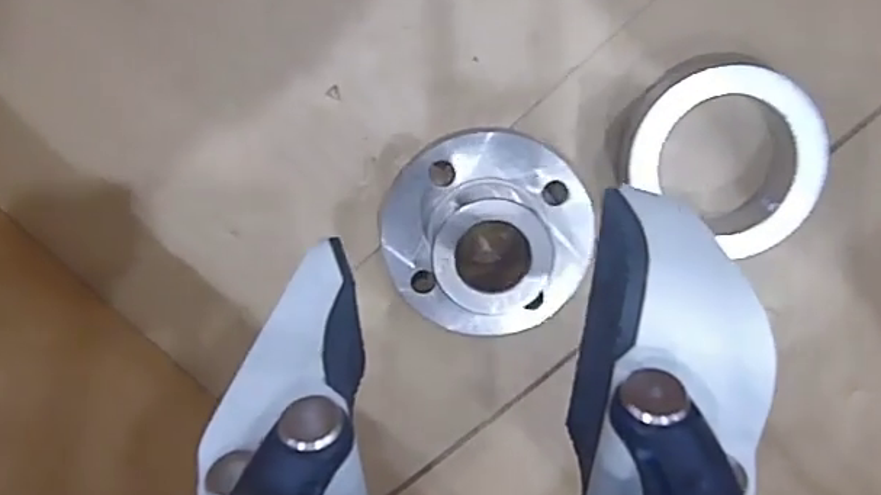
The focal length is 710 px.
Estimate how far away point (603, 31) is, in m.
0.185
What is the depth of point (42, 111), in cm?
18.5
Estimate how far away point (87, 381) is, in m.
0.177
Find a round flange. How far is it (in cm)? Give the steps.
Location: (484, 231)
Opposite edges: (487, 129), (487, 334)
Apparent size = 334 - 129 = 205 px
Actual size ~ 5.5 cm
Distance from the camera = focal length * actual size / apparent size = 710 * 5.5 / 205 = 19.0 cm
